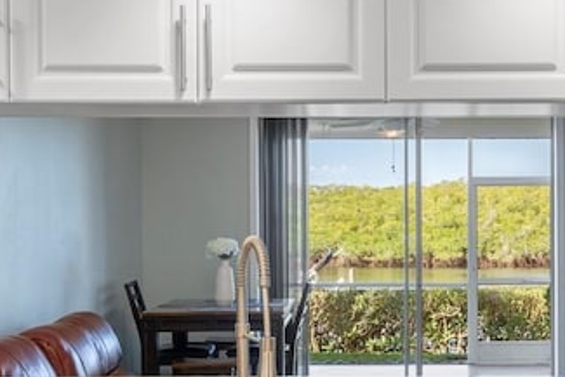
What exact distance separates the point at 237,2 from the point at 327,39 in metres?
0.22

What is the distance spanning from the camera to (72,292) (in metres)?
5.43

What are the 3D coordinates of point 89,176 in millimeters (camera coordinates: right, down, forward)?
(-1251, -75, 5816)

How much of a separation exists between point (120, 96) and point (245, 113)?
329 mm

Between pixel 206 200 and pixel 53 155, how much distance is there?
2325 mm

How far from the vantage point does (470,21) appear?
201 cm

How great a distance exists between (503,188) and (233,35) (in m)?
5.29

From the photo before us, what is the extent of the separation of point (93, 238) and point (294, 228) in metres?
1.83

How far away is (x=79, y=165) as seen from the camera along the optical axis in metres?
5.59

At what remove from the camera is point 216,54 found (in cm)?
205

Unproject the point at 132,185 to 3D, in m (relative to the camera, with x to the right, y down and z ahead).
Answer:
(-1.18, -0.02, 7.06)

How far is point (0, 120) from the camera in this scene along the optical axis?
14.1 ft

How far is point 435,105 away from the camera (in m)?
2.07

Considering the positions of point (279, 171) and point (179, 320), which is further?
point (279, 171)

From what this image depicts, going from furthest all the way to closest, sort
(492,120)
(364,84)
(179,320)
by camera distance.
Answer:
(492,120) → (179,320) → (364,84)

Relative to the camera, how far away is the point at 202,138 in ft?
24.0

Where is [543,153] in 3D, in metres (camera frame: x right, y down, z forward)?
(2.10, -0.28, 6.96)

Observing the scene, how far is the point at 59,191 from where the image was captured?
519cm

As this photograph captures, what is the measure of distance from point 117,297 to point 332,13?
4881 millimetres

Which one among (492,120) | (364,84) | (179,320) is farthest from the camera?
(492,120)

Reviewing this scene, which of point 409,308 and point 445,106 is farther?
point 409,308

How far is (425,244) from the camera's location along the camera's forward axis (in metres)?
7.08

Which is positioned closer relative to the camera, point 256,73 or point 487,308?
point 256,73
